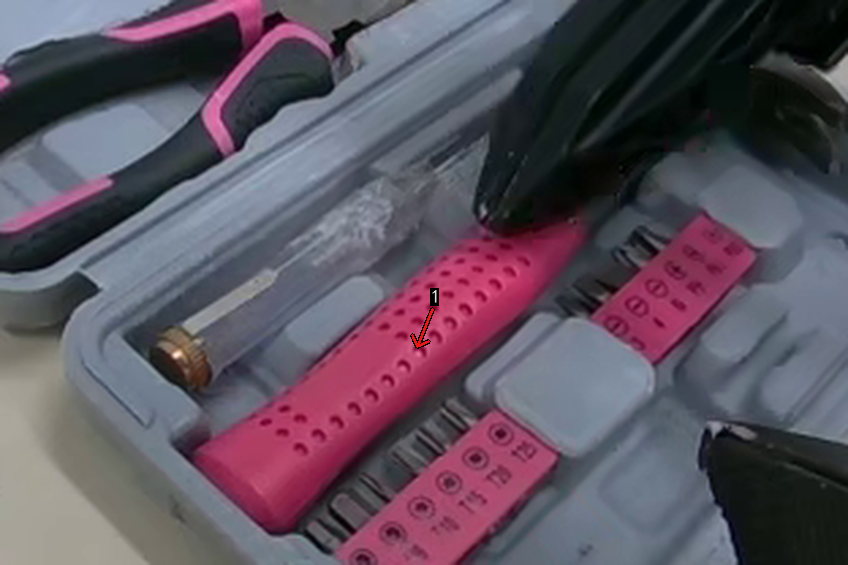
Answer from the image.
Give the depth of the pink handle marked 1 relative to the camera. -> ~206 mm
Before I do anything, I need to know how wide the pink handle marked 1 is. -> ~19 mm
